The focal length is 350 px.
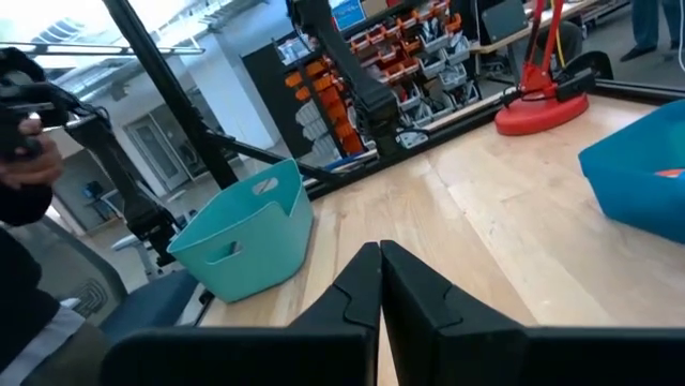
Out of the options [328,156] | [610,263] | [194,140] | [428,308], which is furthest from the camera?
[328,156]

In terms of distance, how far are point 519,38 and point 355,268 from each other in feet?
7.79

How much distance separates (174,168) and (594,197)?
5290mm

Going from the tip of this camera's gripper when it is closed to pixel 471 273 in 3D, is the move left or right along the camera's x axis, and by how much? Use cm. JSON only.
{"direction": "right", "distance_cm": 12.0}

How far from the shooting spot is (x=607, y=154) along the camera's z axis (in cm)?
33.0

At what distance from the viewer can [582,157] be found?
0.32 metres

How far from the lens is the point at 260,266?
1.618 ft

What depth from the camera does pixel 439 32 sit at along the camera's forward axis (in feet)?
7.03

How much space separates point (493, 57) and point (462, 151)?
2.00m

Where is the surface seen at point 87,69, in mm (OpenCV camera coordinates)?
(-3280, -1615, 4375)

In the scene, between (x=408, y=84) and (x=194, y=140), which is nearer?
(x=194, y=140)

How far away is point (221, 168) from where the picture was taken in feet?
2.51

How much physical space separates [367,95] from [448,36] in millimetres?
1723

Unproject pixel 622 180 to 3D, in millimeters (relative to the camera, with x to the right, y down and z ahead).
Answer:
(238, -13, 295)

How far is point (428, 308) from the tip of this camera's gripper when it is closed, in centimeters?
4.5

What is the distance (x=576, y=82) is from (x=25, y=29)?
4.68m

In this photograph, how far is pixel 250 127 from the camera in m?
5.06

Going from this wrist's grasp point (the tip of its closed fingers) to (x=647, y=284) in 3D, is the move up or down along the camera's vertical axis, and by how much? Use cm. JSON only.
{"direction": "down", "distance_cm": 4.8}

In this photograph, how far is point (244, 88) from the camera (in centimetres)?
487.2

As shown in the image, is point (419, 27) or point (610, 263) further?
point (419, 27)

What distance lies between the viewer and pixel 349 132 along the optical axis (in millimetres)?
2795

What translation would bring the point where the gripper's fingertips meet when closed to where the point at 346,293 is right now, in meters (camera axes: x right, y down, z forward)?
(-0.010, 0.001, -0.039)

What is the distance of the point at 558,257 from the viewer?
0.32 metres

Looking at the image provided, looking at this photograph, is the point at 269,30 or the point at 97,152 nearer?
the point at 97,152

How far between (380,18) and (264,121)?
3.12 meters

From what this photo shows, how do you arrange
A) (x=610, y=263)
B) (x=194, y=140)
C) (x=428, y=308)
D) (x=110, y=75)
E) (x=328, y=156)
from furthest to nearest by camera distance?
(x=110, y=75)
(x=328, y=156)
(x=194, y=140)
(x=610, y=263)
(x=428, y=308)

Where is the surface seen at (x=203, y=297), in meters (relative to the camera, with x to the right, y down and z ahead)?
(-0.239, 0.172, 0.588)
